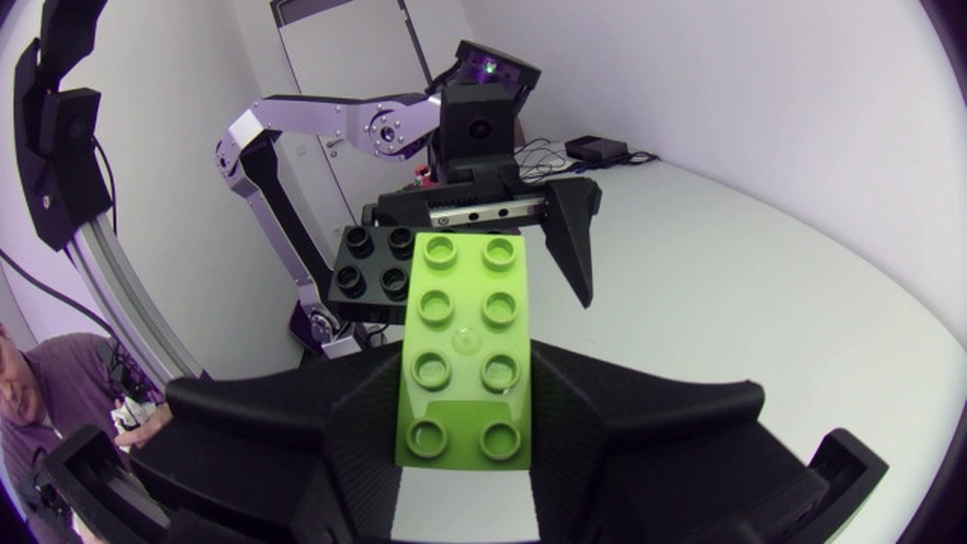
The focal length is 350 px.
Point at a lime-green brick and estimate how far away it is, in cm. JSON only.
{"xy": [464, 380], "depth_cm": 8.6}
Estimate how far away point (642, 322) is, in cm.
44.9
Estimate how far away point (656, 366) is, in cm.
37.8
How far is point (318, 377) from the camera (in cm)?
5.9
